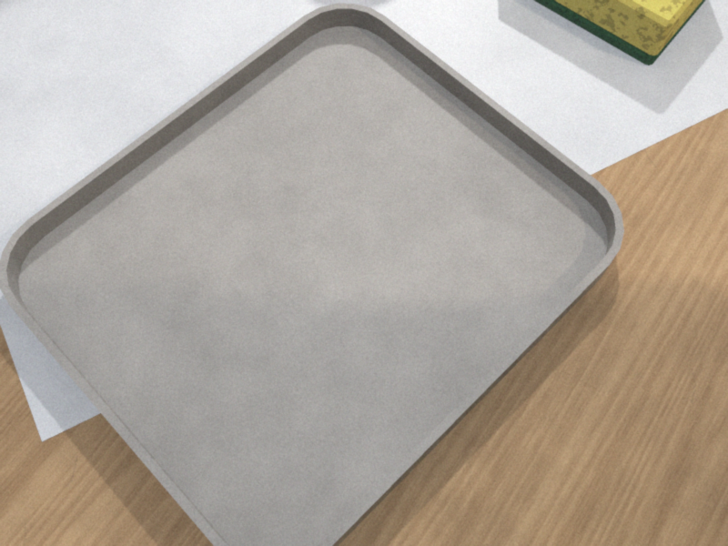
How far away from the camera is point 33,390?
0.309m

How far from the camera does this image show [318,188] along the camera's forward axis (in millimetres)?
342

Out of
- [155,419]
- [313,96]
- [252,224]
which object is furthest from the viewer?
[313,96]

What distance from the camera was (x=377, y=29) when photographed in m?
0.374

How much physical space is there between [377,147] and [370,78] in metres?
0.038

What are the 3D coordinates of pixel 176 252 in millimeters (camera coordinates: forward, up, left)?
(330, 9, 79)

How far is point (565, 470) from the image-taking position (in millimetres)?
294

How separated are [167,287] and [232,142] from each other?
0.074 m

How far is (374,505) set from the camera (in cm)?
28.1

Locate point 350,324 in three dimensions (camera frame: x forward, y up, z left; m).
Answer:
(0.316, -0.021, 0.005)

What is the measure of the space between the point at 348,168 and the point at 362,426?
0.115 m

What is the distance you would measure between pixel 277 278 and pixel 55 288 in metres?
0.091

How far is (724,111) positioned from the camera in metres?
0.361

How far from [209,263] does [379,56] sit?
0.425 ft

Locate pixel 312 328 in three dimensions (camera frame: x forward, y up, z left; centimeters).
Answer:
(31.5, -2.2, 2.1)

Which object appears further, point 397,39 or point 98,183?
point 397,39

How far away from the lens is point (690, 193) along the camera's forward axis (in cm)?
34.4

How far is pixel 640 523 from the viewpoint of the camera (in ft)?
0.939

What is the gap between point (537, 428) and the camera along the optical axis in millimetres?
301

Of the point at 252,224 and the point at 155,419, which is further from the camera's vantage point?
the point at 252,224

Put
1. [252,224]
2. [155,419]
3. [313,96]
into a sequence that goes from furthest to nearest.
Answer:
1. [313,96]
2. [252,224]
3. [155,419]

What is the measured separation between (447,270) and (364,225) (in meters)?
0.040
